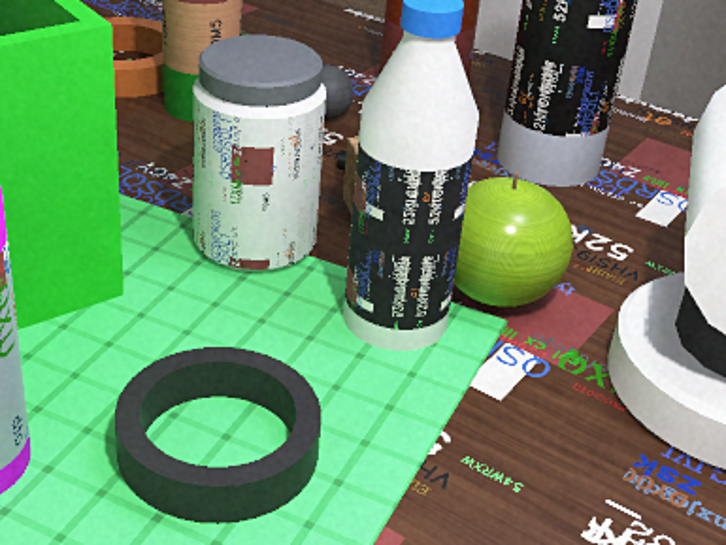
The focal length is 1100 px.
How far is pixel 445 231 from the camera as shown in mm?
588

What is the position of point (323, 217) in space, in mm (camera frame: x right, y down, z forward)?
(-27, -37, 739)

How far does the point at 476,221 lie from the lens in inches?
24.82

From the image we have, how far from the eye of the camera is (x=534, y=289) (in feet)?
2.095

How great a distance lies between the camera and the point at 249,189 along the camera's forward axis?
0.638 meters

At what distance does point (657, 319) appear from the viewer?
61.3 centimetres

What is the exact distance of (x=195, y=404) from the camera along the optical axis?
574 millimetres

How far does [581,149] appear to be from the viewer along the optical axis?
2.582 feet

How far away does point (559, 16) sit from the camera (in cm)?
73.3

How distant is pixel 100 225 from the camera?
61.1cm
